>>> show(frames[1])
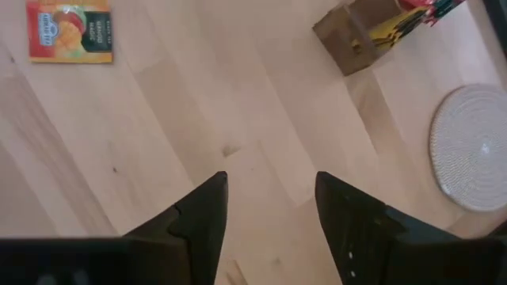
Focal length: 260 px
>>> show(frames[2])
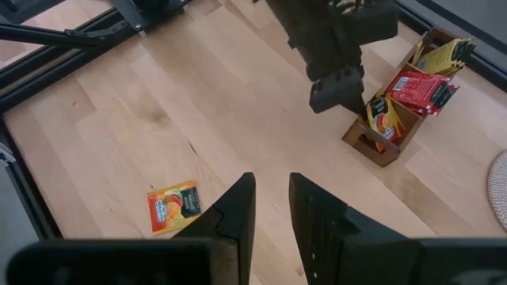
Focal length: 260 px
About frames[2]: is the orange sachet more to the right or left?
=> left
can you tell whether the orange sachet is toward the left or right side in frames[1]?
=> left
